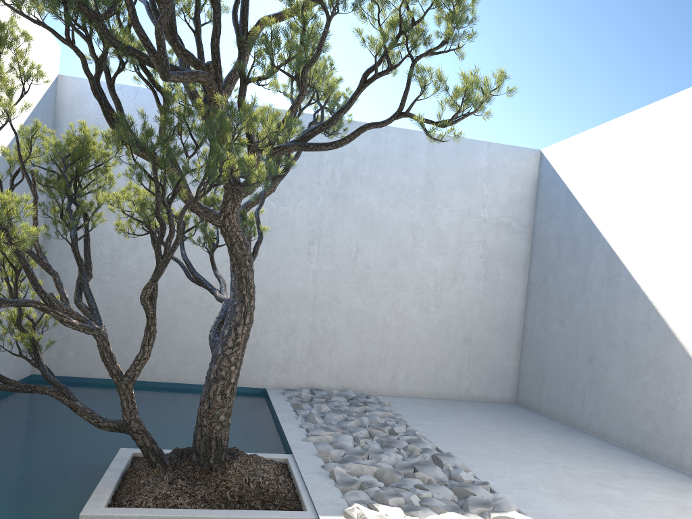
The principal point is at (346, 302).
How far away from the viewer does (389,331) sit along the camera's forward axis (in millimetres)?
6168

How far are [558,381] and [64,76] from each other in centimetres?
541

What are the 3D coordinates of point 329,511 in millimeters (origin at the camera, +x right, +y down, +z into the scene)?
(-76, 960, 2753)

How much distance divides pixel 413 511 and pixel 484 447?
5.46ft

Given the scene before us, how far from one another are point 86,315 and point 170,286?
2782 millimetres

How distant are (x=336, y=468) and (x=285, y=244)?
308 cm

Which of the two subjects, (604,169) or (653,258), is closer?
(653,258)

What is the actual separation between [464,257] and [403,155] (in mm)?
1238

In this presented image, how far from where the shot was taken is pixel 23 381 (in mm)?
5259

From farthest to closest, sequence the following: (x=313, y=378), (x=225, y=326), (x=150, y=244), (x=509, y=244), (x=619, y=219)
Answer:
(x=509, y=244)
(x=313, y=378)
(x=150, y=244)
(x=619, y=219)
(x=225, y=326)

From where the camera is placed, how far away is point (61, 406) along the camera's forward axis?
14.9 ft

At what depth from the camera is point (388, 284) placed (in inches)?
242

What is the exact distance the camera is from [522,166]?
21.0 ft

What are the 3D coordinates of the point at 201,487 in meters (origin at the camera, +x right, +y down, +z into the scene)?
(-0.67, 0.86, 2.77)

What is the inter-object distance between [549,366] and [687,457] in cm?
188

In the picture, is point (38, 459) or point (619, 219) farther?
point (619, 219)

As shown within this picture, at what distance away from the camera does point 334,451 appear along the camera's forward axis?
144 inches

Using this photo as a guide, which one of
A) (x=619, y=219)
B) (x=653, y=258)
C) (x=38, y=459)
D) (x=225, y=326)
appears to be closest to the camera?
(x=225, y=326)

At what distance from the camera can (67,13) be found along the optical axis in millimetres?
2136

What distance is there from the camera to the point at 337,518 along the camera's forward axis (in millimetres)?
2671

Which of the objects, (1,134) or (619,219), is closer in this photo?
(1,134)

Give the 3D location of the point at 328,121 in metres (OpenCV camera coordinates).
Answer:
(-0.07, -0.71, 2.34)

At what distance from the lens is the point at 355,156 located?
237 inches
